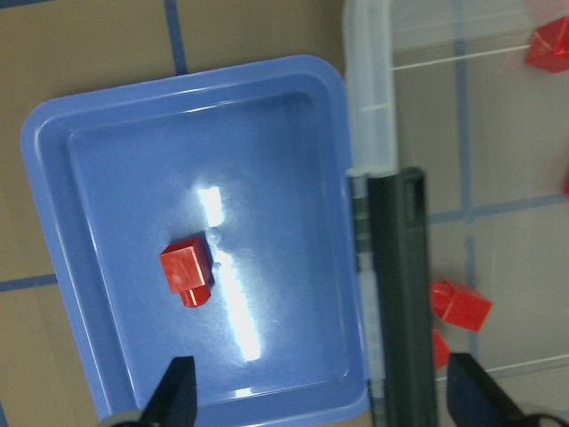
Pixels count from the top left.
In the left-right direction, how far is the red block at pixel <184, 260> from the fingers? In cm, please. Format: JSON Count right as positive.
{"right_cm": -9.8}
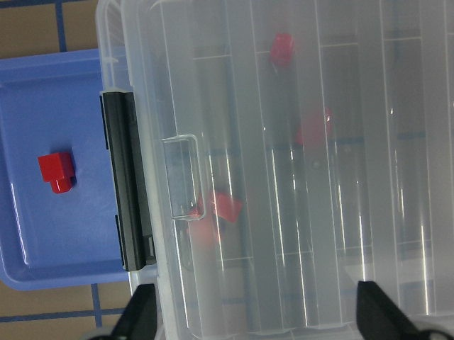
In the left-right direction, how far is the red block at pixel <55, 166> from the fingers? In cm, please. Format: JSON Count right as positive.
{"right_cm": -26.4}
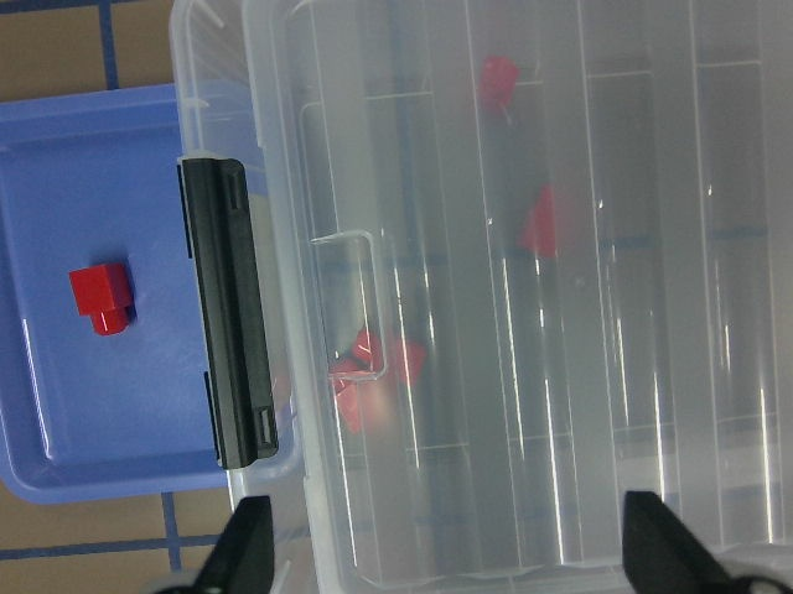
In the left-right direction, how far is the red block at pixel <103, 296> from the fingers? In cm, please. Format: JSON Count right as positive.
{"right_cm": -26.0}
